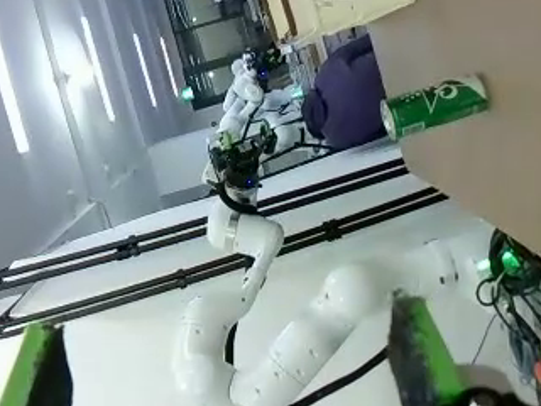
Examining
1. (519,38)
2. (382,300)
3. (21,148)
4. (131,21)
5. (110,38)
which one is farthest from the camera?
(131,21)

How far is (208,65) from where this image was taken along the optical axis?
645.1 centimetres

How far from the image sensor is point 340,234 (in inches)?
71.89

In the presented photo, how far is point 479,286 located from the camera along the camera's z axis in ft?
3.699

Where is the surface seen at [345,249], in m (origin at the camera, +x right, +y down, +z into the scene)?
(0.229, 0.143, 1.835)

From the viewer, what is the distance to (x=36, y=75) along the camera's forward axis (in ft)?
12.412

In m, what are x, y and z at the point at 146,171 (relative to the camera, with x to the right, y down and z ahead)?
(-1.167, -0.288, 5.611)

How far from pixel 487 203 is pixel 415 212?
960mm

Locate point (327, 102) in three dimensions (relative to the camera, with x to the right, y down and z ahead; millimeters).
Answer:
(226, -395, 2366)

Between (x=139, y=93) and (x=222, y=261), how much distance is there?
14.653 ft

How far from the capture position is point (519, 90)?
642 mm

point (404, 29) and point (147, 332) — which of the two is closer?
point (404, 29)

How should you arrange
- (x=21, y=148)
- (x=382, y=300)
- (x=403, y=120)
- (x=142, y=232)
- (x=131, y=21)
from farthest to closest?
(x=131, y=21) > (x=21, y=148) > (x=142, y=232) > (x=382, y=300) > (x=403, y=120)

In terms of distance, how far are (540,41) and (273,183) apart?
5.109 feet

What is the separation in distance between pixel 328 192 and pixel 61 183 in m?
2.515

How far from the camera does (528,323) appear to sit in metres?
1.067

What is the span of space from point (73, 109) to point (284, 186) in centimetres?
283.3

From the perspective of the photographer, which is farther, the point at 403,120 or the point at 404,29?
the point at 404,29

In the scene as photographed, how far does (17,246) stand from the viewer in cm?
305.2

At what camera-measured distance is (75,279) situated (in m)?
1.989

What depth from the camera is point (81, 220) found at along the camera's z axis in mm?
3935

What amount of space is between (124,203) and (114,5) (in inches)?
86.61

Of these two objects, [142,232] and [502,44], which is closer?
[502,44]
